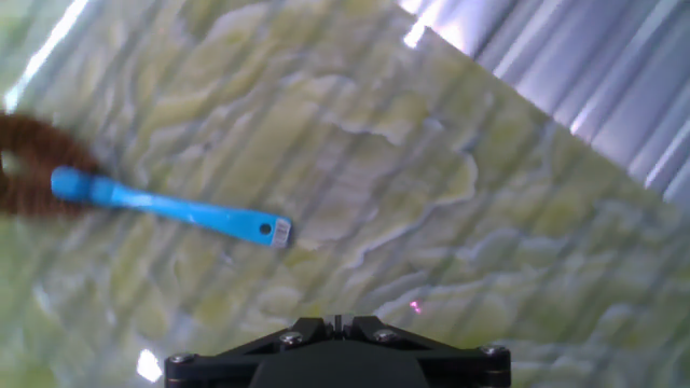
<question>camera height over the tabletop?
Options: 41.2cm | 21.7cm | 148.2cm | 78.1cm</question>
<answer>41.2cm</answer>
